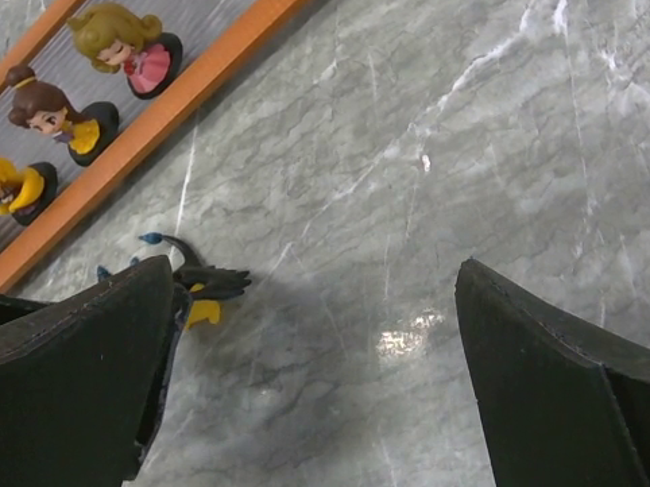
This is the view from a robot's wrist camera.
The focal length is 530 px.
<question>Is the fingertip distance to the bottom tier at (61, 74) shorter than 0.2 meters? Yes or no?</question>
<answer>no</answer>
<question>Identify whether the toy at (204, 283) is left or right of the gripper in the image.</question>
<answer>left</answer>
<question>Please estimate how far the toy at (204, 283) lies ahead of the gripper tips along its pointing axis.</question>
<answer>63 millimeters</answer>
